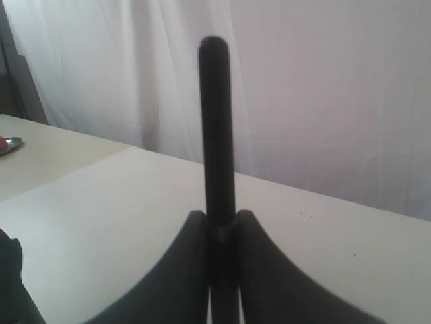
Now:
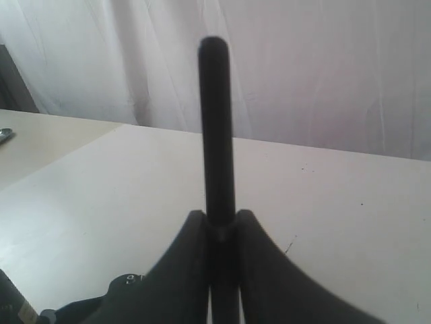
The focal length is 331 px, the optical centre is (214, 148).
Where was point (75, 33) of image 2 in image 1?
[95, 55]
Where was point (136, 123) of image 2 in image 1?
[143, 147]
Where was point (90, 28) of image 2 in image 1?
[111, 53]
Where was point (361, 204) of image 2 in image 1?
[355, 257]
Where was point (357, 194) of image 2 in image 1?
[351, 246]
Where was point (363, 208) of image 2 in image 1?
[356, 262]
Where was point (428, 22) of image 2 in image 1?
[429, 93]
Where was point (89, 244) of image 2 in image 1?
[91, 267]
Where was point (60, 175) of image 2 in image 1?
[66, 192]
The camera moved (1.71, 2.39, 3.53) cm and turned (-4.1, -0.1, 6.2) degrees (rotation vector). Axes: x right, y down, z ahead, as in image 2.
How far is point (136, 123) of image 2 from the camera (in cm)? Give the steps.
In image 1: (143, 147)
Lens distortion: small
Corrected for the turn = (143, 147) rotated by (4.1, 0.1, -6.2) degrees = (142, 131)
Shift in y = 131 − 123 = 8 px, too small to triangulate
Depth by eye ≈ 131.5 cm
